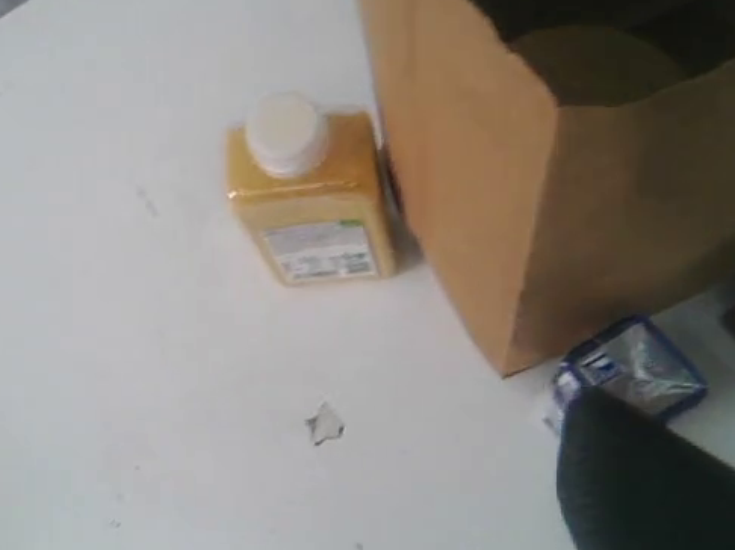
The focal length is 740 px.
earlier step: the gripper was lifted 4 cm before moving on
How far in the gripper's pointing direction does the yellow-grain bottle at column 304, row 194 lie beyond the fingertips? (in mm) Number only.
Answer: 261
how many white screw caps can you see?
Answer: just one
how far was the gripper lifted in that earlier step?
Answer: 4 cm
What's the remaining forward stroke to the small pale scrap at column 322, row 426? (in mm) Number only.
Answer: 282
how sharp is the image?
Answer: a bit soft and blurry
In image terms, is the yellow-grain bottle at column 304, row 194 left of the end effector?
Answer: No.
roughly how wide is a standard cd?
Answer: a standard cd is about 12 cm across.
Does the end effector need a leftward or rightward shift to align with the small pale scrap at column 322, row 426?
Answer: right
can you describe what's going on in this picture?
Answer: a squarish yellow container stands on a white surface next to an open brown cardboard box. a shiny blue and silver packet lies by the box's near corner, partly hidden by a dark shape at the lower right.
